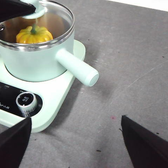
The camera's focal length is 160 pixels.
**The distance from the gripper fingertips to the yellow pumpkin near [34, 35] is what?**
The gap from the gripper tips to the yellow pumpkin near [34, 35] is around 0.264 meters.

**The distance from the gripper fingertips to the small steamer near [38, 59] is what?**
The gap from the gripper tips to the small steamer near [38, 59] is around 0.181 meters.

